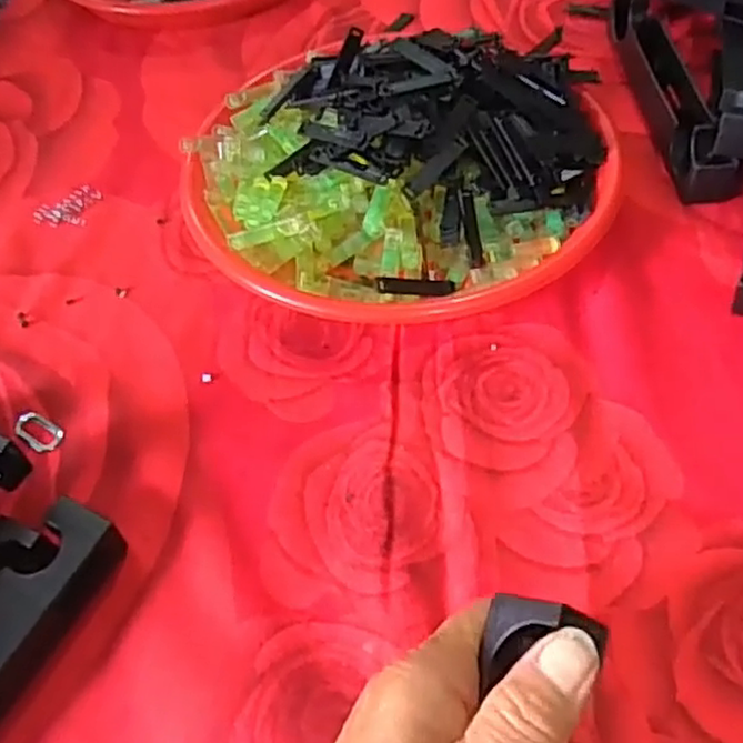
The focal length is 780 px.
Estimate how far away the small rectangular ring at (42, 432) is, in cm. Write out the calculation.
Edges: (16, 418), (60, 446)
Real size ≈ 2.6 cm
Size in pixels = √((60 - 16)² + (446 - 418)²) = 52 px
Depth = focal length × real size / size in pixels = 780 × 2.6 / 52 = 39.0 cm
